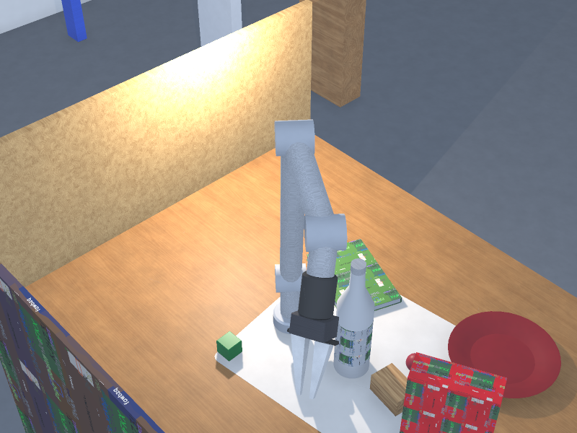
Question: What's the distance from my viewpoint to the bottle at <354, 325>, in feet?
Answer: About 5.6 ft

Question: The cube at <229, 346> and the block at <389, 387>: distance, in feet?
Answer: About 1.1 ft

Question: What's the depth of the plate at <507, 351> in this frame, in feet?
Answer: About 6.1 ft

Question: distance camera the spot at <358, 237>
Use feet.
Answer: About 7.0 ft

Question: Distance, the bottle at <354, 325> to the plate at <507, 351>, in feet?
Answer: About 1.3 ft

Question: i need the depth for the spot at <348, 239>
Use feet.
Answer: About 7.0 ft

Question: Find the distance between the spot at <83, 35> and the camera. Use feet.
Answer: About 14.4 ft

